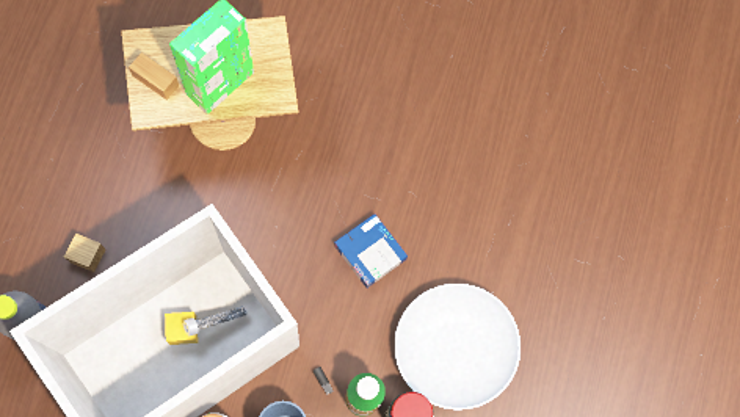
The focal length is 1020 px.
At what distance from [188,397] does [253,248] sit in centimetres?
33.8

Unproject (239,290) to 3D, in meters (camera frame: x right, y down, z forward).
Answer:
(-0.200, 0.128, 1.591)

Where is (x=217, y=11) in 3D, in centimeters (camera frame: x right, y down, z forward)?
(-19.0, -24.6, 131.5)

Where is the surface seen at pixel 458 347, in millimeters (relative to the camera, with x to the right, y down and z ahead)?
(139, 218, 1582)

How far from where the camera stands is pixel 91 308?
1.432 m

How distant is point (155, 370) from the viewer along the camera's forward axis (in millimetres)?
1553

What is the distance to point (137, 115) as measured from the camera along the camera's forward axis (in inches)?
57.27

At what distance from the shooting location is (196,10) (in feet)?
5.628

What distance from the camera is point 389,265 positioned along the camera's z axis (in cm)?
158.8

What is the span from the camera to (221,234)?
1408mm

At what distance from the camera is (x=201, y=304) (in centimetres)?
158.2

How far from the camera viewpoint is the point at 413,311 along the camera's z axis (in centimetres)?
156.6

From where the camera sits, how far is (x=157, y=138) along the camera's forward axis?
5.424 ft

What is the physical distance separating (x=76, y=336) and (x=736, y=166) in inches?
43.05
